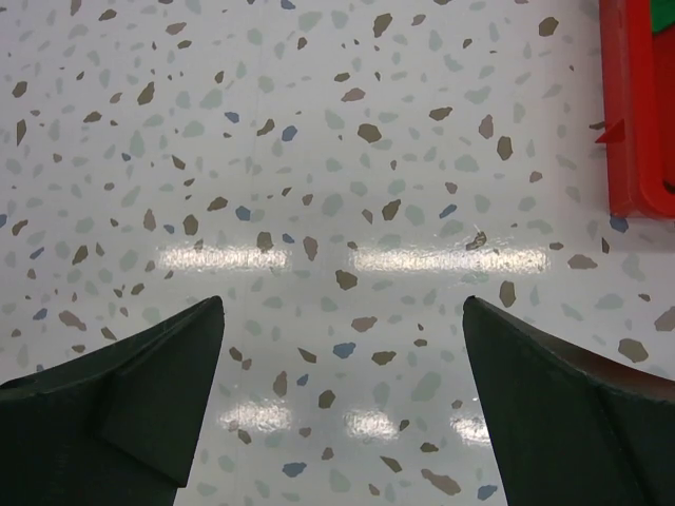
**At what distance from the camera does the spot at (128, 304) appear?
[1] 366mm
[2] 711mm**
[1] 366mm

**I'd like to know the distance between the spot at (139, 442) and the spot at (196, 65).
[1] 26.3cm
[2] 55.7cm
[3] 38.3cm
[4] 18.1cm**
[3] 38.3cm

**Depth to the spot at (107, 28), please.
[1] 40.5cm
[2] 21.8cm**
[1] 40.5cm

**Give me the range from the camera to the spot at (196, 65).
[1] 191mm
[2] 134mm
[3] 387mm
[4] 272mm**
[3] 387mm

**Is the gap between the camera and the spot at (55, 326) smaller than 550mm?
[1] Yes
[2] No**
[1] Yes

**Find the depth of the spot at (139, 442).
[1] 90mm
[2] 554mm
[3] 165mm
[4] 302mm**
[1] 90mm

